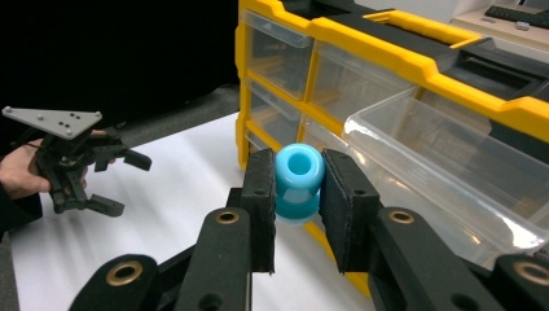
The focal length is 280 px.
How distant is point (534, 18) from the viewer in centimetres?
117.9

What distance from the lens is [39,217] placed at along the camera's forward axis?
409 mm

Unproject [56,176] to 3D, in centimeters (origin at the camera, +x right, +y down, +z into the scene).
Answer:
(-26.8, 2.7, 34.4)

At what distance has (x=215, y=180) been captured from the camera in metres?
0.532

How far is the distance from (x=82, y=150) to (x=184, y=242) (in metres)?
0.193

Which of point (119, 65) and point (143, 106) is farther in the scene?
point (143, 106)

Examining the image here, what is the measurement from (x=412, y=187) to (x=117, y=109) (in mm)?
1574

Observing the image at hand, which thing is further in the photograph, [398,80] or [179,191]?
[179,191]

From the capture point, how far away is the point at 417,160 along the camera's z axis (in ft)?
0.524

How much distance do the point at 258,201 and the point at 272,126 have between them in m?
0.360

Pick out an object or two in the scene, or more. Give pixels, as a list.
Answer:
- blue spool (298, 178)

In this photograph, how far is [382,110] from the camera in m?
0.213

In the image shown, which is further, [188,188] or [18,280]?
[188,188]

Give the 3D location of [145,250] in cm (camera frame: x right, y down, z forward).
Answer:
(-19.0, 14.2, 41.5)

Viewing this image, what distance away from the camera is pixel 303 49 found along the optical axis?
1.041 ft

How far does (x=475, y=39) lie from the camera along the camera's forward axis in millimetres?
288

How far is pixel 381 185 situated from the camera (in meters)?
0.203

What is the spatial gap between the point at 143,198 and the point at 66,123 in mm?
190
